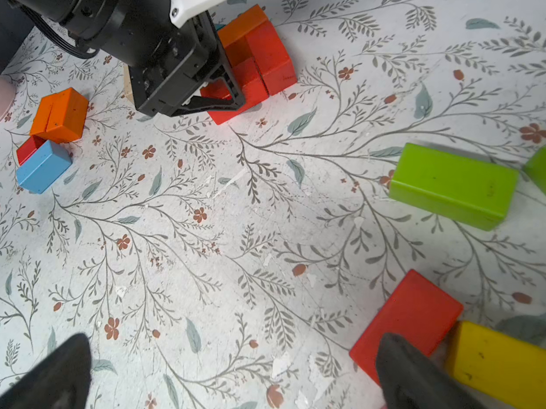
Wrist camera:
the green bricks at (453, 186) left or right of hand	right
the yellow brick at (533, 386) side-to-side offset from the fingertips	14 cm right
the yellow brick at (533, 386) vert. offset from the tool axis, wrist cam	5 cm down
the green bricks at (453, 186) distance along gripper axis	10 cm
the yellow brick at (533, 386) camera depth	14 cm
